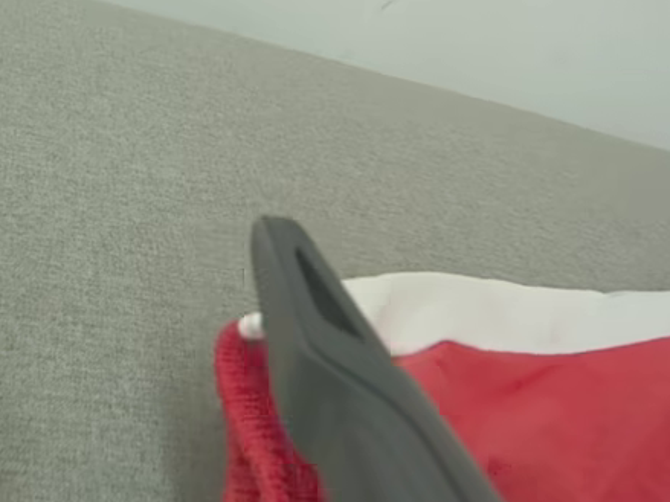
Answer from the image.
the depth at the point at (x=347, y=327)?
Around 3.5 inches
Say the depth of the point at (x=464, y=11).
Around 27.2 inches
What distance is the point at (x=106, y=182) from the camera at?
Around 10.7 inches
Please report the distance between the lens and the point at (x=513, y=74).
Around 29.7 inches
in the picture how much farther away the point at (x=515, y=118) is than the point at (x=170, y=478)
Around 13.2 inches
